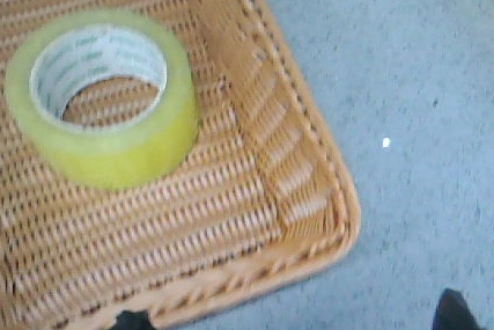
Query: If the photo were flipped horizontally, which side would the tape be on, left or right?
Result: right
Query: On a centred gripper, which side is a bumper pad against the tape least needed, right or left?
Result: right
